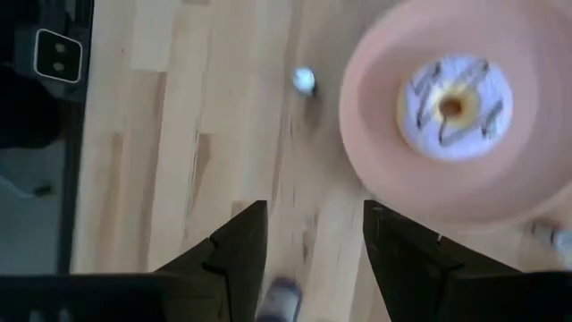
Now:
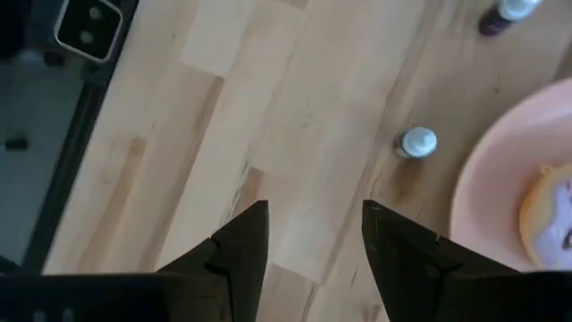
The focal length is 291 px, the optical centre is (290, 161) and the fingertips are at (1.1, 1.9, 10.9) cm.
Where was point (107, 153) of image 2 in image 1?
[97, 150]
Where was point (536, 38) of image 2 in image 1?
out of view
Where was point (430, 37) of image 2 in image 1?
out of view
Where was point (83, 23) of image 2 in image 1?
[53, 57]
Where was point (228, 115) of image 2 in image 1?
[175, 99]
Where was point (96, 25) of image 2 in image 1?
[63, 56]
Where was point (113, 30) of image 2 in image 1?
[78, 56]
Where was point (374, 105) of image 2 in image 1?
[277, 63]
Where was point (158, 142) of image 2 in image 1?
[131, 133]
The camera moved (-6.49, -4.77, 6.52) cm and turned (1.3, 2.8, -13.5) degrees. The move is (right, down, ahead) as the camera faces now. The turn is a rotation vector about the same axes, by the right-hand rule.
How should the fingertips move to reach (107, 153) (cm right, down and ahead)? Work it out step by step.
Same point in image 1: (97, 150)
Lens distortion: small
Corrected for the turn = (97, 150) rotated by (-1.3, -2.8, 13.5) degrees = (84, 108)
Disparity in y = 108 - 153 = -45 px
Pixels from centre = 108 - 161 = -53 px
Depth = (focal length × move down - pixels from centre × move ahead) / disparity = (291 × (-4.77) - (-53) × 6.52) / (-45) = (-1388.07 - (-345.56)) / (-45) = -1042.51 / (-45) = 23.2 cm
Right of the camera ≈ -14.8 cm
Down from the camera ≈ -0.7 cm
Offset = (right, down, depth) - fingertips = (-14.8, -0.7, 23.2) - (1.1, 1.9, 10.9) = (-15.9, -2.6, 12.3) cm
Would the fingertips close on that exact spot? no
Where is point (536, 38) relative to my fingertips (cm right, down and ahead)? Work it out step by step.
Same point in image 1: out of view, so can't triangulate
Depth by eye ≈ 19.8 cm
Right of the camera ≈ 17.0 cm
Down from the camera ≈ -8.5 cm
Offset = (right, down, depth) - fingertips = (17.0, -8.5, 19.8) - (1.1, 1.9, 10.9) = (15.9, -10.4, 8.9) cm
Would the fingertips close on that exact spot? no
